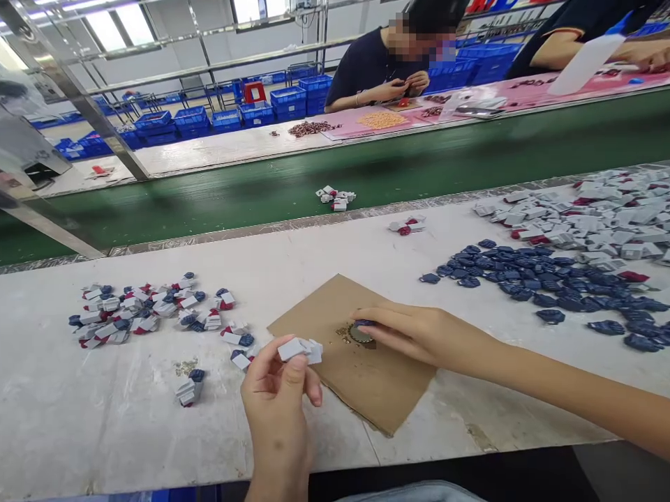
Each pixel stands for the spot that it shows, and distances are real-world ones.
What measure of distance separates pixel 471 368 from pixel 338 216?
0.353 m

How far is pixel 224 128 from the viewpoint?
2831 mm

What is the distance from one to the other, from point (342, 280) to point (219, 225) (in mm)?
301

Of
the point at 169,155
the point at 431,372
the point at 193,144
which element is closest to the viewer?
the point at 431,372

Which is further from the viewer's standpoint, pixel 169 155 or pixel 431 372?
pixel 169 155

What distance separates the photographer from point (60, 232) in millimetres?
250

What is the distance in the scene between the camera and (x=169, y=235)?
41.1 centimetres

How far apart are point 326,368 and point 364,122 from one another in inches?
40.27

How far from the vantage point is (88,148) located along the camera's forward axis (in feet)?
8.163

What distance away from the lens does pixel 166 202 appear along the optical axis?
59.5 centimetres

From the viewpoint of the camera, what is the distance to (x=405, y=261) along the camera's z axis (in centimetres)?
40.8

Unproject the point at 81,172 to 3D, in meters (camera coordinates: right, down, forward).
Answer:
(-1.027, -0.447, 0.650)

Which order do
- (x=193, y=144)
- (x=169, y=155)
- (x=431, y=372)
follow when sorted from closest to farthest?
(x=431, y=372), (x=169, y=155), (x=193, y=144)

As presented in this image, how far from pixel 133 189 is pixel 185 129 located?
125.10 inches

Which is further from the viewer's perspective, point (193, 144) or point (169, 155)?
point (193, 144)

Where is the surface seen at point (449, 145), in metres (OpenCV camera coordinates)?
(0.370, -0.488, 0.947)

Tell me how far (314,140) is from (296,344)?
2.819ft

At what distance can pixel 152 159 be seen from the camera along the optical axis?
691 mm

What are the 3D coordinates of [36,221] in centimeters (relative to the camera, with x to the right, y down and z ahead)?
(-46.3, -6.6, 22.3)

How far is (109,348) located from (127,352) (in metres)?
0.031

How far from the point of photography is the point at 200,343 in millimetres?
260

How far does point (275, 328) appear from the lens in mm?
291
